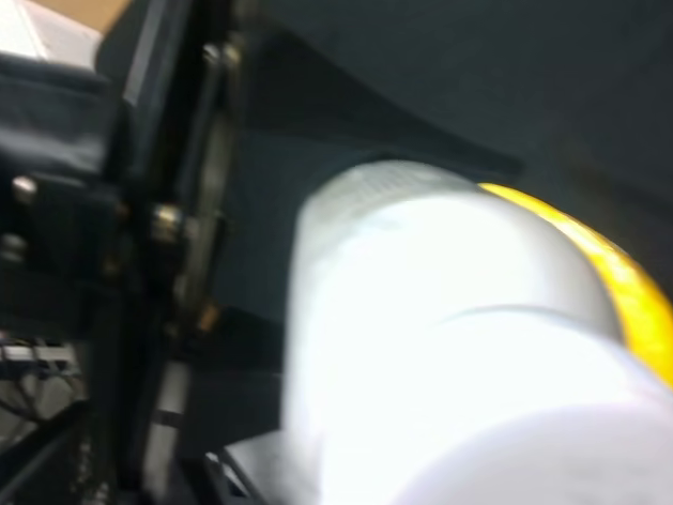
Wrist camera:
distance from camera to the spot at pixel x=539, y=121 in cm?
=> 40.3
Please report the distance between the lens and the spot at pixel x=616, y=42. Use cm.
=> 38.4
Range to the spot at pixel x=276, y=304 in cm?
=> 50.1
